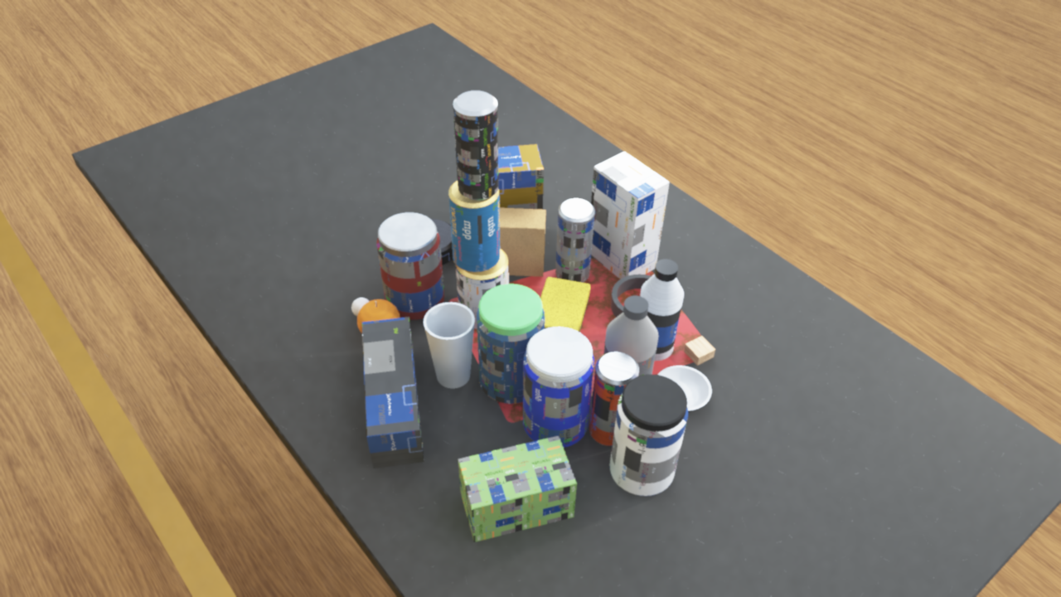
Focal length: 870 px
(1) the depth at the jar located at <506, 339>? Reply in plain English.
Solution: The jar located at <506, 339> lies at roughly 42.6 in from the camera.
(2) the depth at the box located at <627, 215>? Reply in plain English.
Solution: The box located at <627, 215> lies at roughly 49.6 in from the camera.
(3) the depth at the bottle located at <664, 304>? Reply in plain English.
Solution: The bottle located at <664, 304> lies at roughly 45.6 in from the camera.
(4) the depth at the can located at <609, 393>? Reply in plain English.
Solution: The can located at <609, 393> lies at roughly 41.4 in from the camera.
